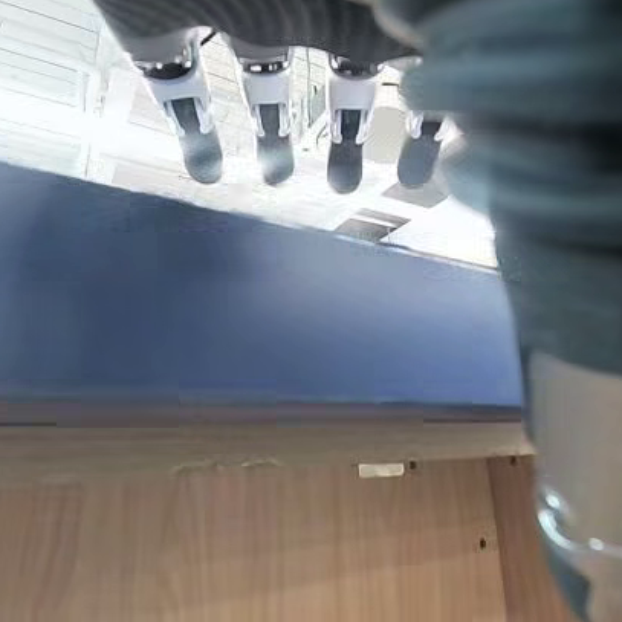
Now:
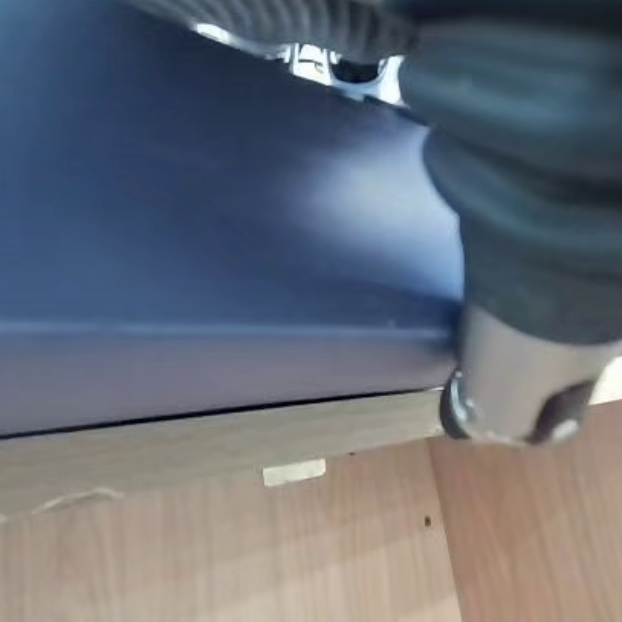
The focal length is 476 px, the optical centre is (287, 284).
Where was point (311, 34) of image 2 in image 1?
on the gripper
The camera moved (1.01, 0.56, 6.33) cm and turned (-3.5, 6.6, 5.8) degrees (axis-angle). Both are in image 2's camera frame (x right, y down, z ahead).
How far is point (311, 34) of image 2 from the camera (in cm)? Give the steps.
Same point in image 1: it moves with the camera, so can't triangulate
Depth by eye ≈ 8.4 cm
